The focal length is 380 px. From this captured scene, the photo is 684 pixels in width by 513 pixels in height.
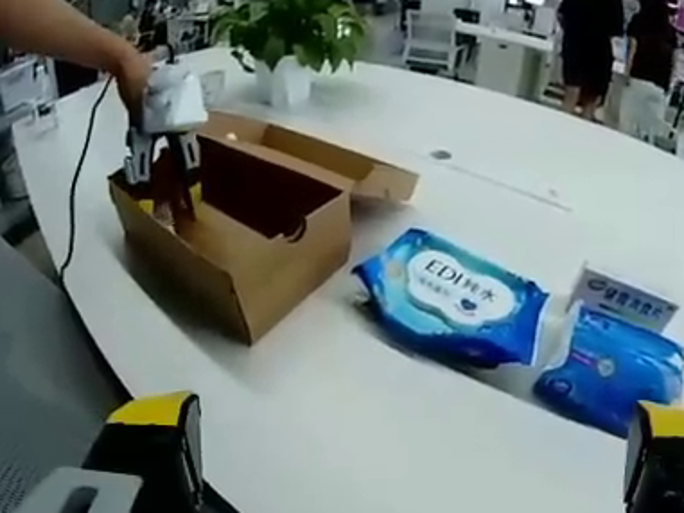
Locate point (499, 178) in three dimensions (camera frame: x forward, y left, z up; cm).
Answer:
(58.9, -26.3, 13.1)

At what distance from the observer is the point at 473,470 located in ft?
0.793

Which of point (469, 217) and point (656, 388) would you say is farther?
point (469, 217)

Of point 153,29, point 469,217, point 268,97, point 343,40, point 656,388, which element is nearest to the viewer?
point 656,388

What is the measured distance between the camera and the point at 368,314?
1.220 feet

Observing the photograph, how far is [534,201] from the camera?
0.531 meters

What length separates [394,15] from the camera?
484.4 centimetres

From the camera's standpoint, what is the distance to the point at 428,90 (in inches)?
39.96

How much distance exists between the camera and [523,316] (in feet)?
1.027

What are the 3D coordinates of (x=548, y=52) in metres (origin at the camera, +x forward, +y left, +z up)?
(2.555, -1.711, 1.754)

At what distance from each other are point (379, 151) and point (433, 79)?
2.159 feet

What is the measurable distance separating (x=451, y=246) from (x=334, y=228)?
124 mm

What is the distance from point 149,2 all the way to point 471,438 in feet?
22.777

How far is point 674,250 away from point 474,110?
621 millimetres

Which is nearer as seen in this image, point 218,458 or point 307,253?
point 218,458

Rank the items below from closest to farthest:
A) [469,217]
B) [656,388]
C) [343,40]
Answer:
[656,388] < [469,217] < [343,40]

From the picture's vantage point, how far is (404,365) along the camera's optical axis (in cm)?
32.4

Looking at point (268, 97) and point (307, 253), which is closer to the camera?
point (307, 253)

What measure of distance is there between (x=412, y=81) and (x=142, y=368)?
109.2cm

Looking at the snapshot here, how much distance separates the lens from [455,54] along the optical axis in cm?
296.3

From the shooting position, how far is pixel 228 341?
1.136 feet

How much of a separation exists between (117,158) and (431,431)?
75.0 centimetres

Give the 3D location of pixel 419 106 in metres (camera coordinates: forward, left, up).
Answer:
(0.876, -0.184, 0.372)
